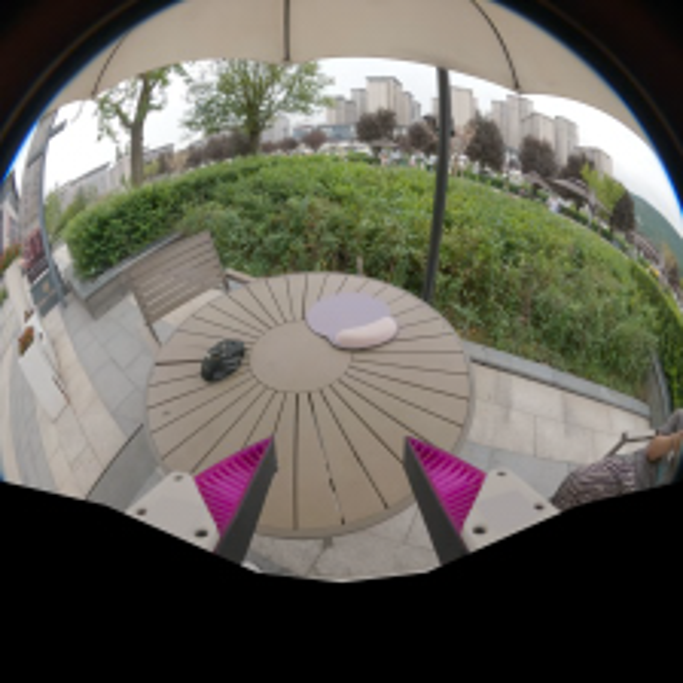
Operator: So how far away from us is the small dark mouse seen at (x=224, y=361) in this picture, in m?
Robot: 0.555 meters
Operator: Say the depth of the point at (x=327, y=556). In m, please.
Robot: 0.826 meters
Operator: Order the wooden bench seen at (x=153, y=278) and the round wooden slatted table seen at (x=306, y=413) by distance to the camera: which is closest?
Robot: the round wooden slatted table
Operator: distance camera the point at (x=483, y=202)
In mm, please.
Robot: 1607 millimeters
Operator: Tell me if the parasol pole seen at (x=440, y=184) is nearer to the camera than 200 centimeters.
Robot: yep
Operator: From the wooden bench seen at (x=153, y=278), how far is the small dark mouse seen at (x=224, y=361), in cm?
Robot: 81.7 centimeters
